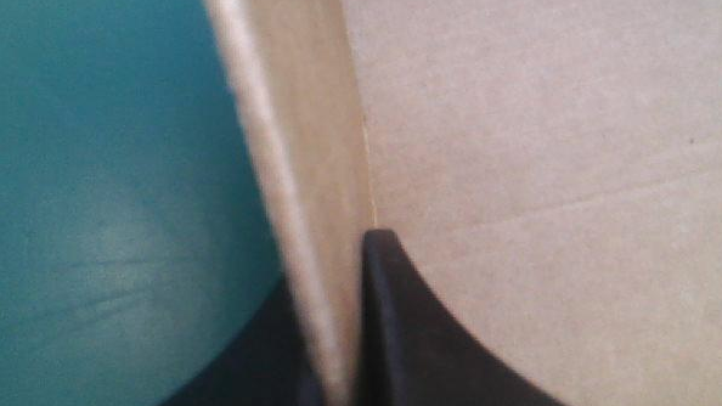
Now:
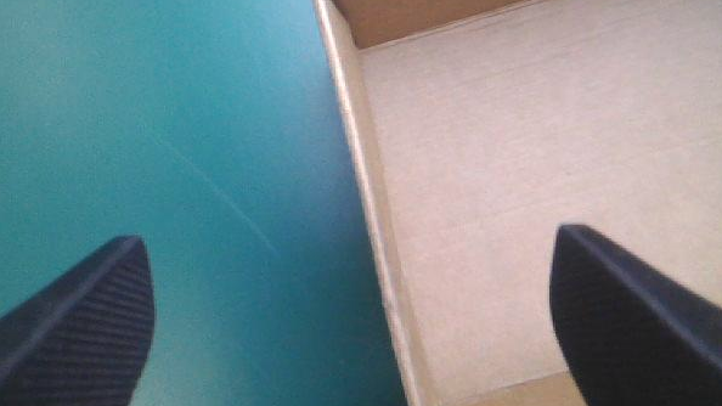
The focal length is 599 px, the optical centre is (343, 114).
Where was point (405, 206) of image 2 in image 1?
[393, 189]
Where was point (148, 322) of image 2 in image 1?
on the gripper
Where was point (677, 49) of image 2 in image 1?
out of view
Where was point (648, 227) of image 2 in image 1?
out of view
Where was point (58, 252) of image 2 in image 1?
out of view
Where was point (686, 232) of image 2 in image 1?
out of view
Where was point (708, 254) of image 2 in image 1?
out of view
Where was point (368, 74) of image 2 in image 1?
out of view
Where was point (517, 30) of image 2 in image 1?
out of view
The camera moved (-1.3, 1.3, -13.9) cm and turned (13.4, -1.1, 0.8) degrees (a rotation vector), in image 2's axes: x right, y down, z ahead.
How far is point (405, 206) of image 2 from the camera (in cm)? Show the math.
In image 1: (393, 189)
Lens distortion: small
Corrected for the turn = (393, 189) rotated by (-13.4, 1.1, -0.8) degrees = (410, 338)
Parallax in y = 338 - 206 = 132 px
Pixels from centre = 338 - 114 = 224 px
Depth = (focal length * move down - pixels from centre * move ahead) / parallax = (599 * 1.3 - 224 * (-13.9)) / 132 = (778.7 - (-3113.6)) / 132 = 3892.3 / 132 = 29.5 cm
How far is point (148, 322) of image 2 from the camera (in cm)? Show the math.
In image 1: it moves with the camera, so can't triangulate
Depth ~ 11.8 cm
